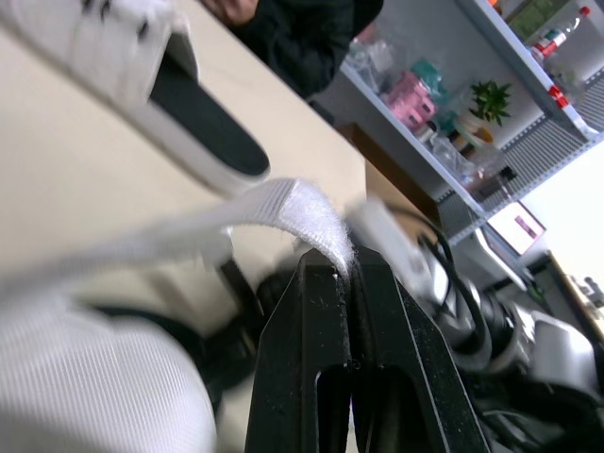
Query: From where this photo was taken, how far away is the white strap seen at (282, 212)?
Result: About 8.3 centimetres
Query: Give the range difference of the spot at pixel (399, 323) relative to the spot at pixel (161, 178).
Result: About -22.7 centimetres
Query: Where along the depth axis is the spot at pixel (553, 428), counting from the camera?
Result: About 29.5 centimetres
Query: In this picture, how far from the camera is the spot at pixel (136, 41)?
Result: About 28.3 centimetres
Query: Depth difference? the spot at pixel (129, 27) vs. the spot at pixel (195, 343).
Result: About 8.6 centimetres
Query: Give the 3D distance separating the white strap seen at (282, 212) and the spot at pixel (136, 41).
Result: About 27.3 centimetres
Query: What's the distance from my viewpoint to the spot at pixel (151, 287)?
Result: About 22.3 centimetres
